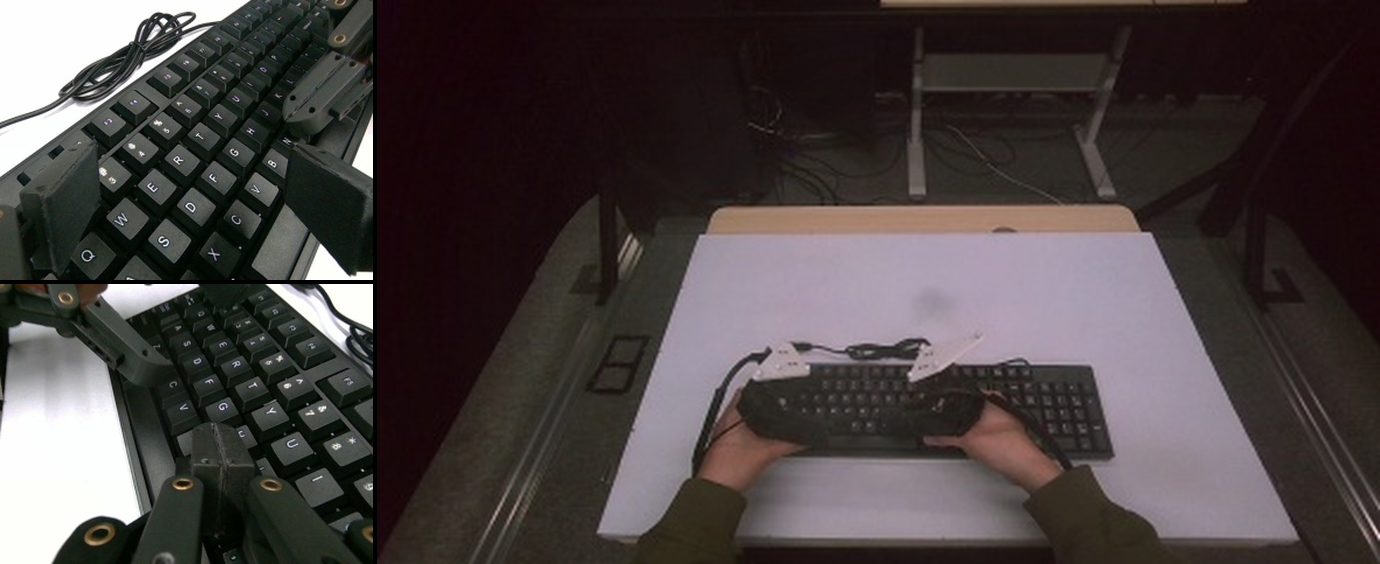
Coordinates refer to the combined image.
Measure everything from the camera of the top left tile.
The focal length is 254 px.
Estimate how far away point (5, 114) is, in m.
0.15
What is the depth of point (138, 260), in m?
0.10
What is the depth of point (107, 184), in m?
0.11
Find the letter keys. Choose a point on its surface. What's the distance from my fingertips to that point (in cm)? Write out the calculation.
Where the fingertips would meet: at (191, 156), depth ≈ 11.4 cm
Letter keys: at (180, 175), depth ≈ 12.1 cm
Ahead = object depth - fingertip depth = 12.1 - 11.4 = 0.7 cm
Right of the fingertips ≈ -0.5 cm
Down from the fingertips ≈ 0.9 cm
Straight-line distance = √(ahead² + right² + down²) = √(0.7² + (-0.5)² + 0.9²) = 1.2 cm
